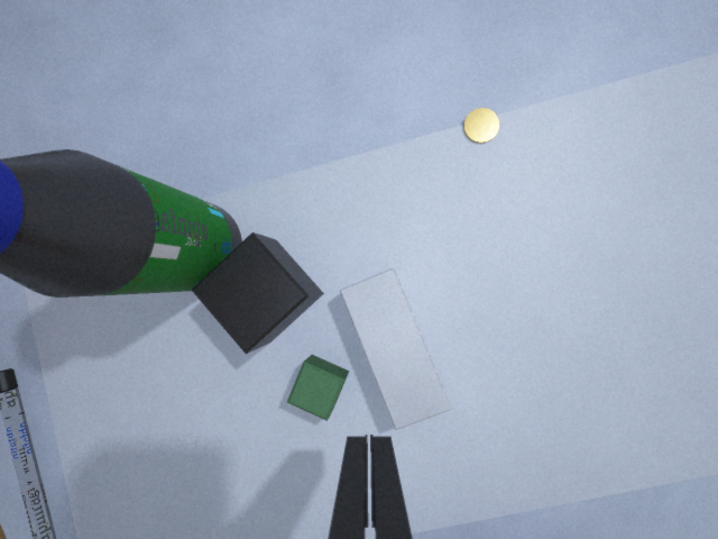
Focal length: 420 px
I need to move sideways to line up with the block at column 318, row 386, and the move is 2.5 centimeters to the left.
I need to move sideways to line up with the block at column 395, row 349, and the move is 1.3 centimeters to the right.
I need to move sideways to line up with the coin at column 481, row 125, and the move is 6.1 centimeters to the right.
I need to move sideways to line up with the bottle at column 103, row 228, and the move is 8.4 centimeters to the left.
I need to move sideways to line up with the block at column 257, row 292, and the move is 5.2 centimeters to the left.
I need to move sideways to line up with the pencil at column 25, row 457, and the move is 19.9 centimeters to the left.
